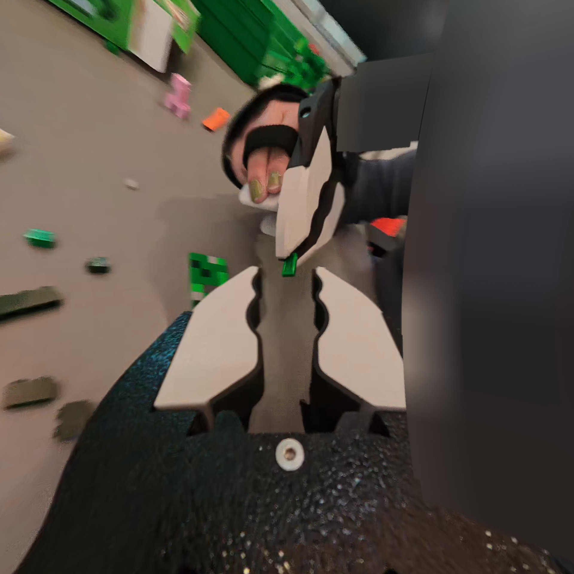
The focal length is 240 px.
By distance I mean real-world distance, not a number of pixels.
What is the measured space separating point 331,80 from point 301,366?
8.91 inches

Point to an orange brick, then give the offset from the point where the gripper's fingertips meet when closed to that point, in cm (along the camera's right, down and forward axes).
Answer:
(215, 119), offset (-10.8, -24.4, 22.1)

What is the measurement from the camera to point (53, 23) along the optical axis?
271mm

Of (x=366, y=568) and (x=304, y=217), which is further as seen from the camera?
(x=304, y=217)

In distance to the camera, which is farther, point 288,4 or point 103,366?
point 288,4

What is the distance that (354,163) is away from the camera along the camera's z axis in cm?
20.9

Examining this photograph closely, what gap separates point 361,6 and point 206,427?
3678mm

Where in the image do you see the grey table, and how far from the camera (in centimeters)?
(93,186), 19.8 centimeters

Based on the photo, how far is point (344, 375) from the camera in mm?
70

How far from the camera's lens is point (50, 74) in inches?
9.09

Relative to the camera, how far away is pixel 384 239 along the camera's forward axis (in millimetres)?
708

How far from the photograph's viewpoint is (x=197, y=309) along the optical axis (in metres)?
0.095

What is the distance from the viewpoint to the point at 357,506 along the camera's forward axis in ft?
0.140

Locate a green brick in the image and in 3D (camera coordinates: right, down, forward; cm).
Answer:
[40,237], at (-15.2, -3.0, 14.9)

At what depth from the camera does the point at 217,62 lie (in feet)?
1.723

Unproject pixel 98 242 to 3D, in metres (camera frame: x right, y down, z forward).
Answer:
(-0.138, -0.033, 0.177)

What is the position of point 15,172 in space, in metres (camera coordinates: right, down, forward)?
(-0.189, -0.079, 0.168)

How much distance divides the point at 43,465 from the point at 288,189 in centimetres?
18.4

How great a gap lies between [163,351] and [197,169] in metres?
0.276

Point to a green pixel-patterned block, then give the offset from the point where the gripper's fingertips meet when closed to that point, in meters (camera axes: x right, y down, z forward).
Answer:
(206,275), offset (-0.070, -0.001, 0.066)

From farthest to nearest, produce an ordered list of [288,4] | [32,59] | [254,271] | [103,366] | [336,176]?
[288,4] > [32,59] > [336,176] > [103,366] > [254,271]
